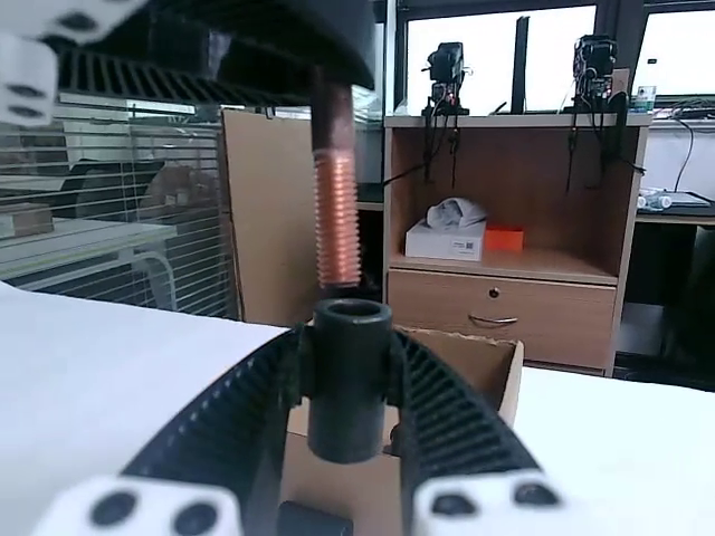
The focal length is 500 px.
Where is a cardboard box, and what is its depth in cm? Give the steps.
Position in the image: (458, 242)
Opposite edges: (406, 239), (482, 241)
Apparent size = √((482 − 406)² + (241 − 239)²) = 76 px
True size ≈ 18.7 cm
Depth = focal length × true size / apparent size = 500 × 18.7 / 76 = 123.0 cm
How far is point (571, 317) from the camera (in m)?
1.102
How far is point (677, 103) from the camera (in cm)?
192.6
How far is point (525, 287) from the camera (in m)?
1.118
